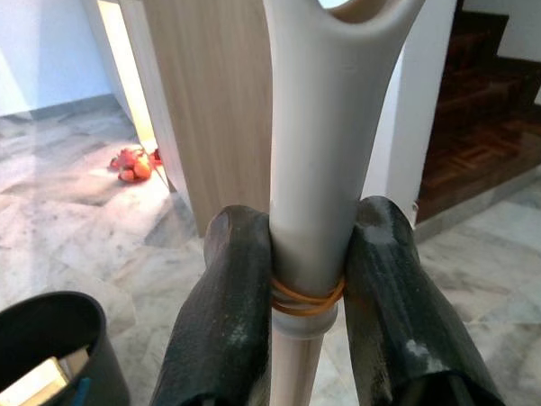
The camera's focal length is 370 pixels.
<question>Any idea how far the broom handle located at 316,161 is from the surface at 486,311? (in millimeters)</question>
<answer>1135 millimeters</answer>
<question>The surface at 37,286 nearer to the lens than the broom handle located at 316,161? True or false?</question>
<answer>false</answer>
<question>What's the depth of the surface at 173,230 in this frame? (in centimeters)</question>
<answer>140.7 centimeters</answer>
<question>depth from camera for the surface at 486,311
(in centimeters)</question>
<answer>99.1 centimeters</answer>
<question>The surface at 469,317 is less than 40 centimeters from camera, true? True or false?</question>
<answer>false</answer>
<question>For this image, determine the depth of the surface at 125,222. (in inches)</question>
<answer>58.2 inches</answer>
